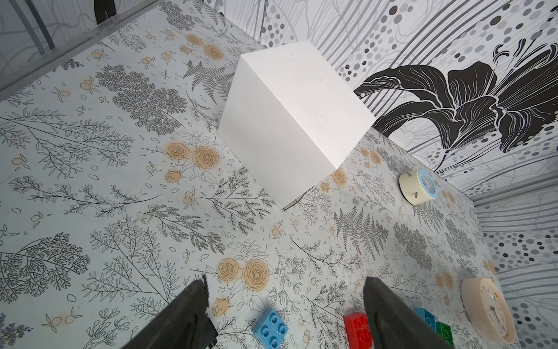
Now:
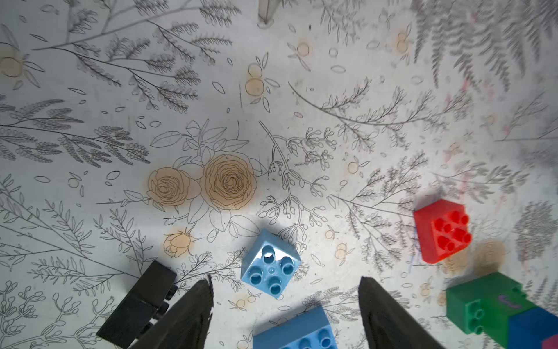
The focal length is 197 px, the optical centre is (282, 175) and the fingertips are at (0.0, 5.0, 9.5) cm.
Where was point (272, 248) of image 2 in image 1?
[275, 315]
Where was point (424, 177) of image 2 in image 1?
[346, 296]
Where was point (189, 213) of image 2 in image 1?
[232, 287]
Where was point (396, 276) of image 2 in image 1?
out of view
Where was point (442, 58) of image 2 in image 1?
[347, 240]
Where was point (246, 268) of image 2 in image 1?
[260, 326]
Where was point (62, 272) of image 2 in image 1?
[150, 310]
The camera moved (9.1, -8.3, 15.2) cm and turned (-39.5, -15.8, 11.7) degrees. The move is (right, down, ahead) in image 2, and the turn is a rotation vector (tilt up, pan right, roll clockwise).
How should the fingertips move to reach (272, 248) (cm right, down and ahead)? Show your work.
In image 1: (275, 315)
Lens distortion: small, but non-square pixels can throw off triangulation
Depth: about 13.5 cm
Right of the camera: about -0.7 cm
Down from the camera: about 4.7 cm
Offset = (right, down, depth) - fingertips = (-0.7, 4.7, 13.5) - (0.0, 5.0, 9.5) = (-0.7, -0.3, 4.0) cm
Between the fingers? no
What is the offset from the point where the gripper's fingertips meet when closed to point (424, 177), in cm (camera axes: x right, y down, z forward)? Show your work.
In image 1: (346, 296)
Lens distortion: small, but non-square pixels can throw off triangulation
Depth: about 17.1 cm
Right of the camera = (x - centre x) * depth / focal length = (424 - 282) * 17.1 / 197 = 12.3 cm
Down from the camera = (y - centre y) * depth / focal length = (177 - 175) * 17.1 / 197 = 0.2 cm
Offset = (right, down, depth) - fingertips = (12.3, 0.2, 17.1) - (0.0, 5.0, 9.5) = (12.3, -4.8, 7.6) cm
Between the fingers? no
